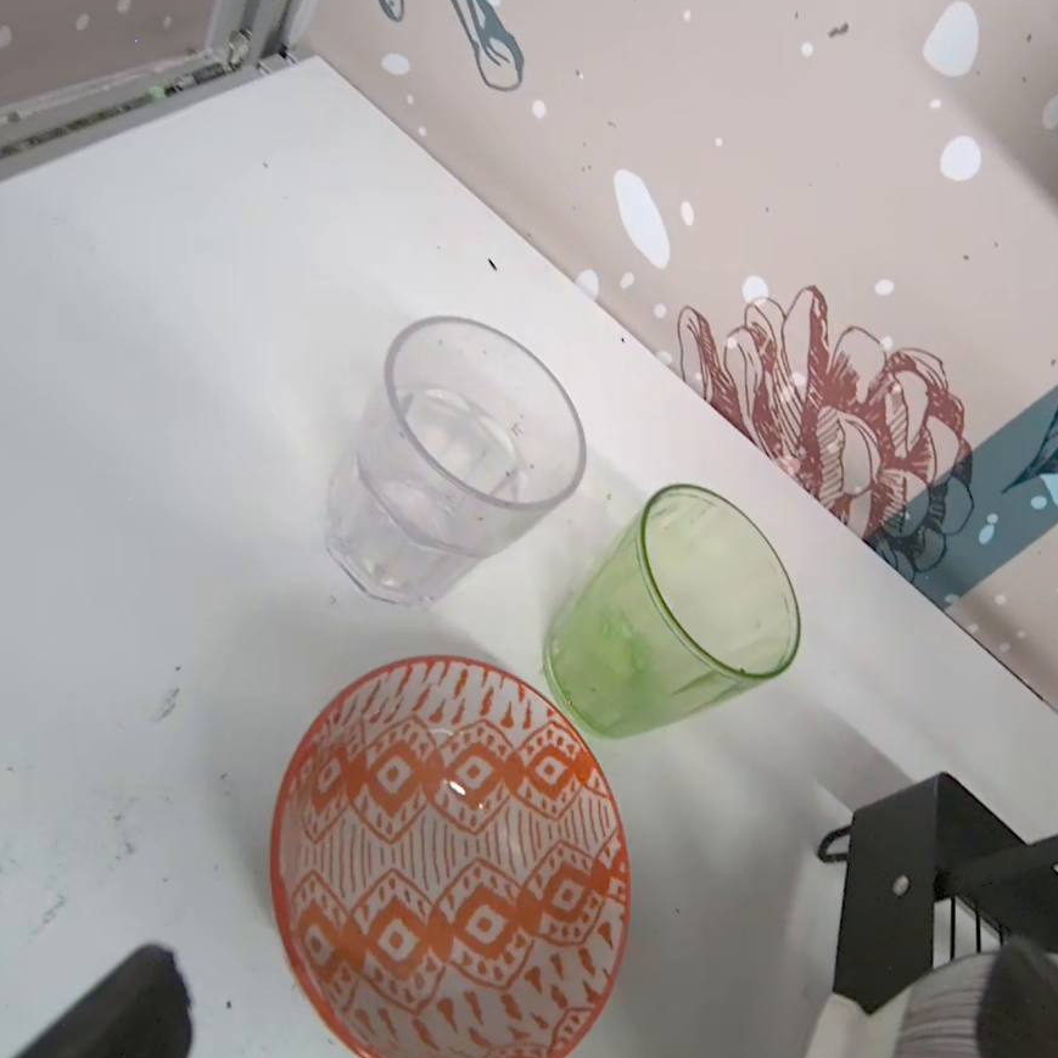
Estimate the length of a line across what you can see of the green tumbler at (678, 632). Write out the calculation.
Actual size ≈ 7.3 cm
Opposite edges: (598, 564), (746, 689)
Size in the image = √((746 − 598)² + (689 − 564)²) = 194 px
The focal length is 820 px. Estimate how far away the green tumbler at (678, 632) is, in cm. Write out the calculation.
Distance from the camera = focal length × actual size / size in the image = 820 × 7.3 / 194 = 30.9 cm
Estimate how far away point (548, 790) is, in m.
0.296
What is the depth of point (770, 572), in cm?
36.0
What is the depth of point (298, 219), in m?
0.437
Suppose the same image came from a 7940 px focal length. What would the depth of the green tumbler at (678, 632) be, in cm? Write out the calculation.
Distance from the camera = focal length × actual size / size in the image = 7940 × 7.3 / 194 = 298.8 cm
